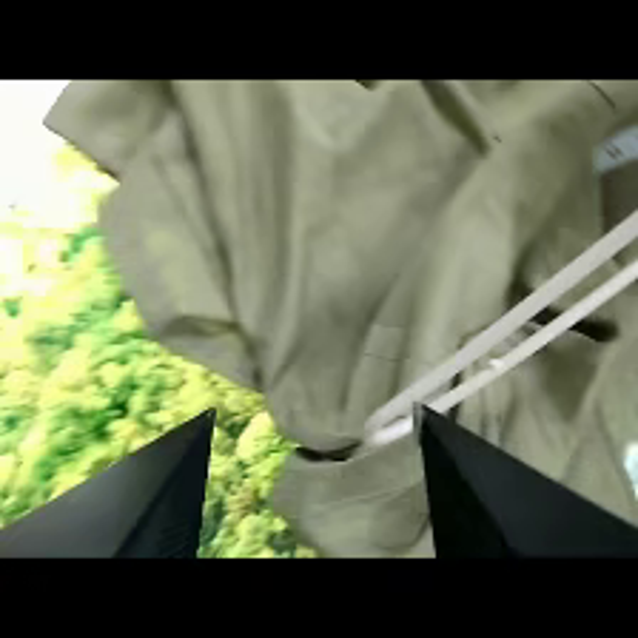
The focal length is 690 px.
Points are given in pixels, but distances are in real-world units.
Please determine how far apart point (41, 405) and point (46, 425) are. Just about 0.009 m.
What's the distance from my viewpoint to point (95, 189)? 0.324 m or so.
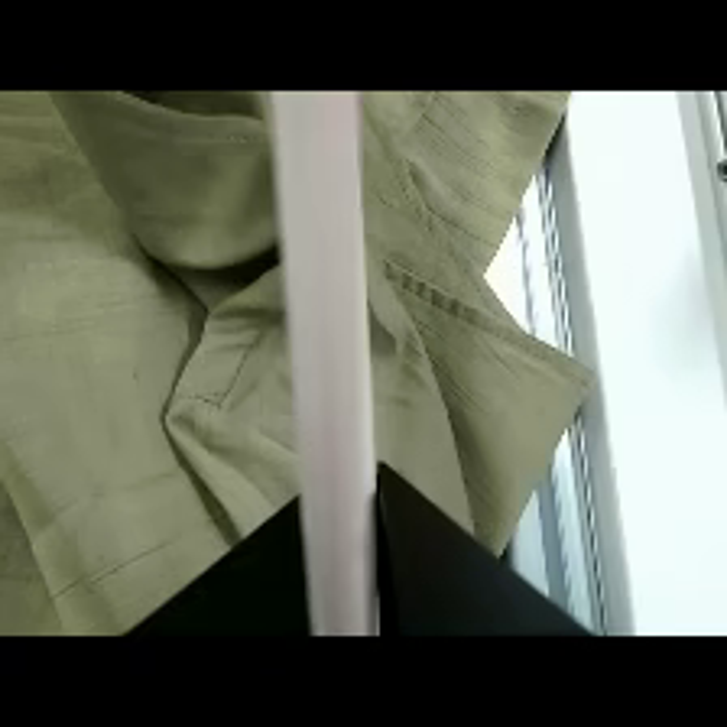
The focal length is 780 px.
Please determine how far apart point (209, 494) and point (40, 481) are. Just about 0.047 m.
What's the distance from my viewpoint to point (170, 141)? 0.228 m or so.
